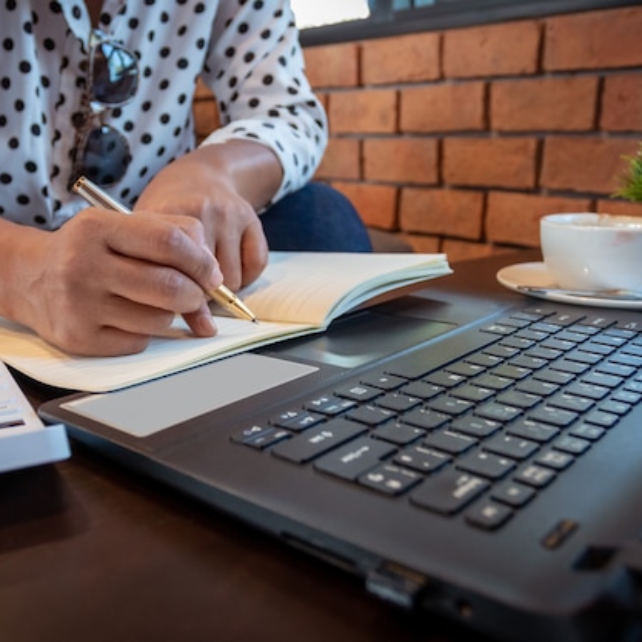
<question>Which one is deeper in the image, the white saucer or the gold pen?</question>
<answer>white saucer</answer>
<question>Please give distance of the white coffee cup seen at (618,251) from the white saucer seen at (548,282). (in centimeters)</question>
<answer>6.4</answer>
